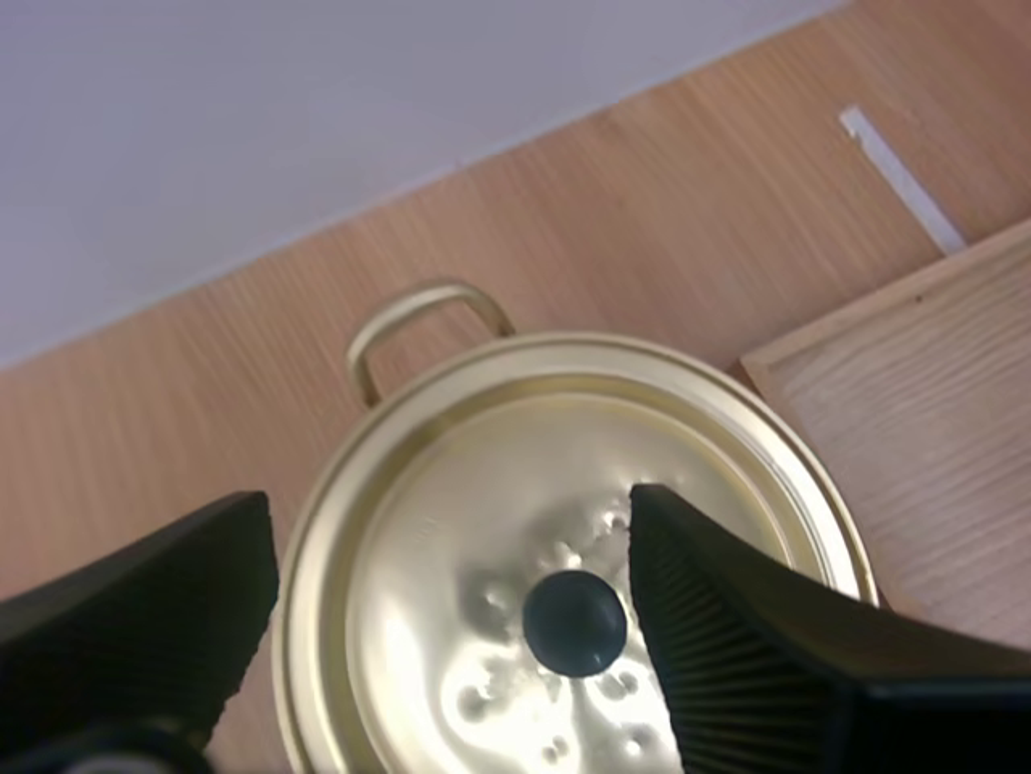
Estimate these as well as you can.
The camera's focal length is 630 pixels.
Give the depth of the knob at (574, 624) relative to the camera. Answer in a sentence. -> The knob at (574, 624) appears at a camera distance of 154 mm.
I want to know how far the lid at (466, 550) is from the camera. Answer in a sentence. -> The scene depth at the lid at (466, 550) is 189 mm.
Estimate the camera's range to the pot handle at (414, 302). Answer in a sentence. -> Seen from the camera, the pot handle at (414, 302) lies at a depth of 190 mm.
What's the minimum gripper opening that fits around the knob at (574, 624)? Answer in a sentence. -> The true width of the knob at (574, 624) is 26 mm.
